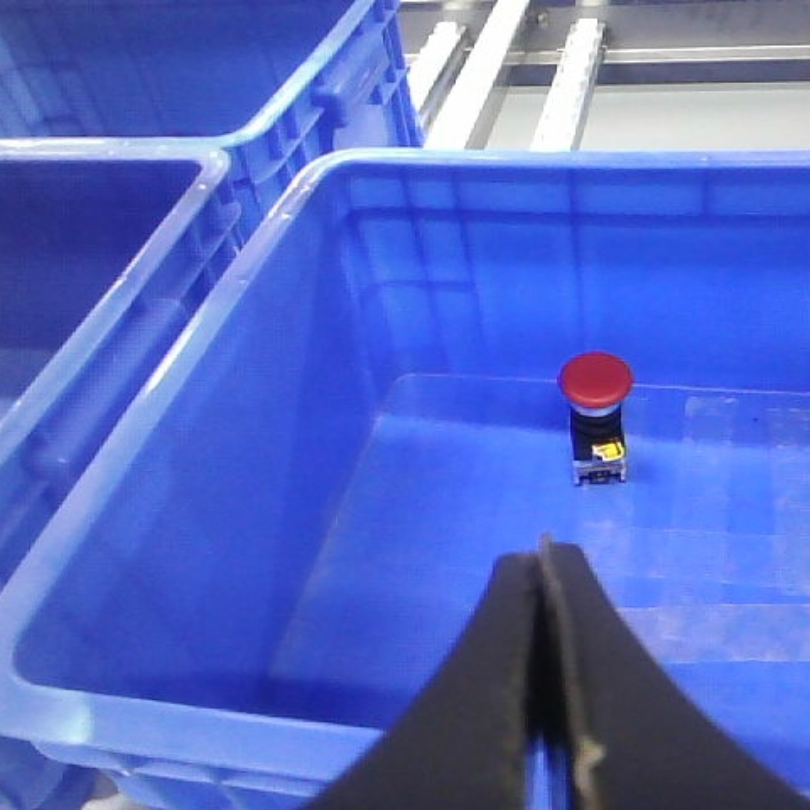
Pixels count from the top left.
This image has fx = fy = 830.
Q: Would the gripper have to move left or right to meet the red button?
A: right
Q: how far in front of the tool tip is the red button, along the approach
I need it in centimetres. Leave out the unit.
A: 31.2
